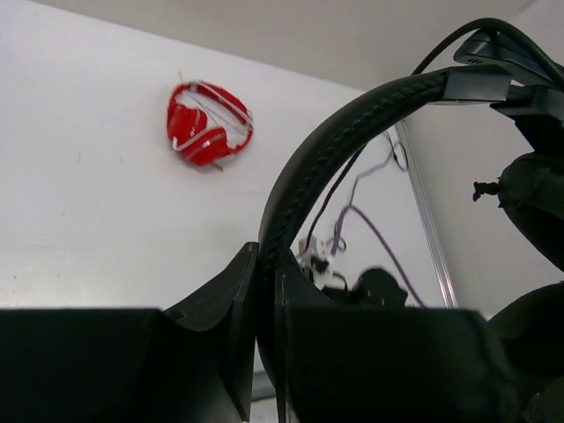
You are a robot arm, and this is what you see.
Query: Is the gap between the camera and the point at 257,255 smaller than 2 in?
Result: No.
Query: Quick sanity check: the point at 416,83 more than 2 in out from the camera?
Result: Yes.
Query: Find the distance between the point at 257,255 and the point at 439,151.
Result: It comes to 39.3 in.
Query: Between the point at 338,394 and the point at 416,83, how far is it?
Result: Roughly 3.9 in in a straight line.
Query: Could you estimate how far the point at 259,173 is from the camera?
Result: Close to 28.8 in.
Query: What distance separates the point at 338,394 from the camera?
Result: Depth: 1.2 in.
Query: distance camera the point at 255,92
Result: 31.9 in or so.
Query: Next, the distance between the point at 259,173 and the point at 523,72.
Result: They're about 24.7 in apart.
